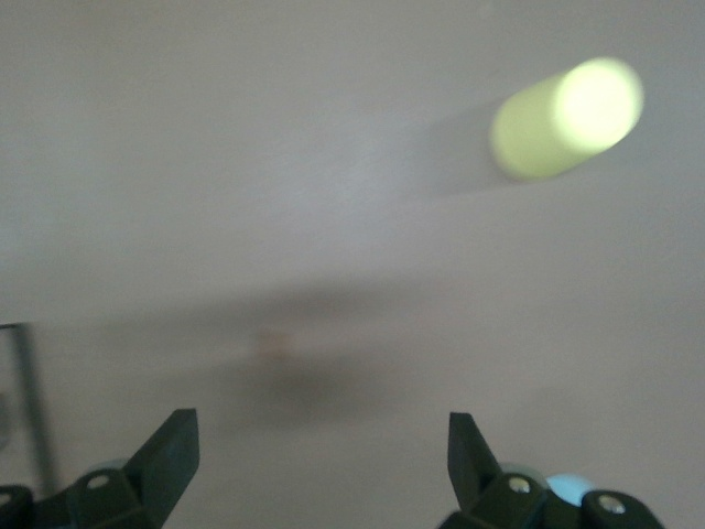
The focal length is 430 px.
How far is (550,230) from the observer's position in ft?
1.188

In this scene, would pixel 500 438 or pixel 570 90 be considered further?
pixel 500 438

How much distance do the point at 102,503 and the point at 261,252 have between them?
10.25 inches

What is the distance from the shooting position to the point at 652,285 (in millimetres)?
370

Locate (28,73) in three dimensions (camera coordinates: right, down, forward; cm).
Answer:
(-25.4, -15.0, 32.8)

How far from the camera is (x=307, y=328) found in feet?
1.169

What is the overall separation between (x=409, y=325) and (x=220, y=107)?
0.771 feet

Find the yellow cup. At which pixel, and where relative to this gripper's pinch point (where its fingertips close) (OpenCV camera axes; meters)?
(567, 117), offset (0.150, -0.157, 0.113)

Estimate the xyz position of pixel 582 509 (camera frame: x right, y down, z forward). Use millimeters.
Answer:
(52, 56, 98)

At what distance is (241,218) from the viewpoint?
1.137ft

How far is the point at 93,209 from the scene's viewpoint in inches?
13.35

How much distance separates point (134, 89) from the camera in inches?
13.15

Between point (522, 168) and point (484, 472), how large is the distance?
0.959 feet

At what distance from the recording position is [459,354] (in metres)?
0.365

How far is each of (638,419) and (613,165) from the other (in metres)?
0.227

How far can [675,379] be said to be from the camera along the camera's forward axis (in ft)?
1.242

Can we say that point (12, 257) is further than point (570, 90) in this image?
Yes
